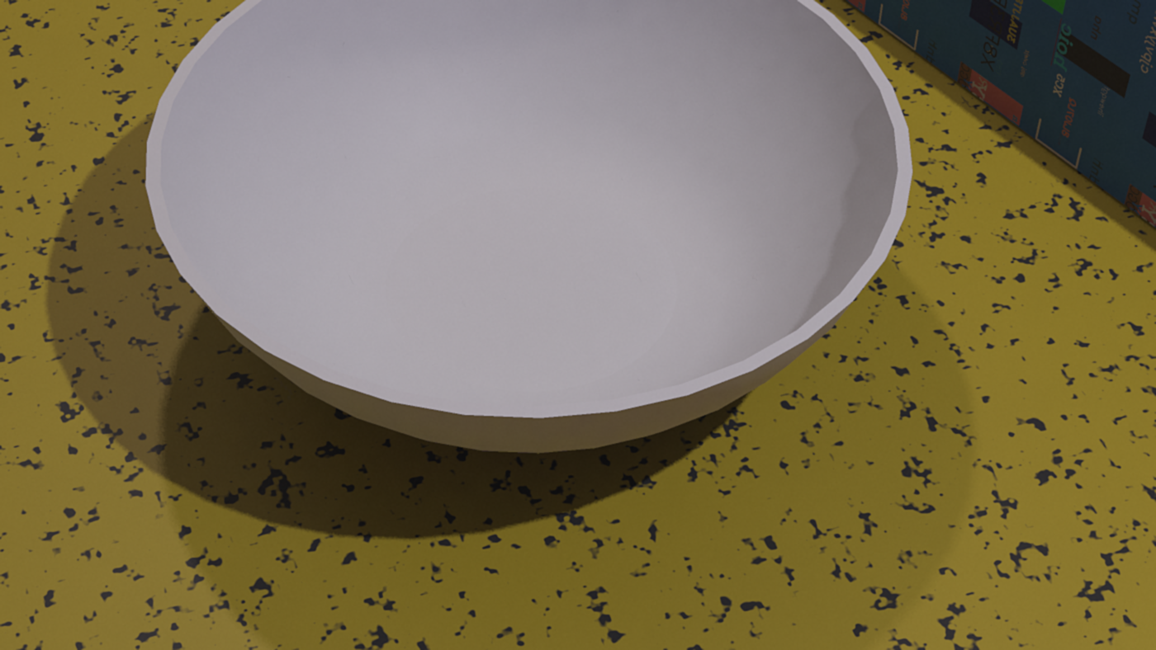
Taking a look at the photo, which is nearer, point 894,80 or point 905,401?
point 905,401

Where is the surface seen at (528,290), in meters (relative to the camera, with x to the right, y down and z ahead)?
(-0.011, -0.008, 0.466)

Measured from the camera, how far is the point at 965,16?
0.51 meters

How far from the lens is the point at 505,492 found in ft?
1.41

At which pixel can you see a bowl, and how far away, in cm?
(528, 204), 48.7 cm

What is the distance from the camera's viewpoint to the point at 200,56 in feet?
1.49

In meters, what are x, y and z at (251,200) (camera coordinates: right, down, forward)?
(-0.073, -0.028, 0.460)

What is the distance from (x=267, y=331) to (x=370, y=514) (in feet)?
0.14

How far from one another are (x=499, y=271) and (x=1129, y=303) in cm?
14.5

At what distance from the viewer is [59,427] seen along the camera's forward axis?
0.44m

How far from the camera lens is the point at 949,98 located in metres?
0.52

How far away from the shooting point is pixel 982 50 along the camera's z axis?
51.3 centimetres

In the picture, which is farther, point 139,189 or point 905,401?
point 139,189

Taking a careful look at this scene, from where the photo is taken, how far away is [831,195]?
0.46 metres

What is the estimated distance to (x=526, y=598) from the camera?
0.41 metres

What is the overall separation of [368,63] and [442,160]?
0.096 feet

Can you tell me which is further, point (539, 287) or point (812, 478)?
point (539, 287)

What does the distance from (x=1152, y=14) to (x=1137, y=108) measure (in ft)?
0.08
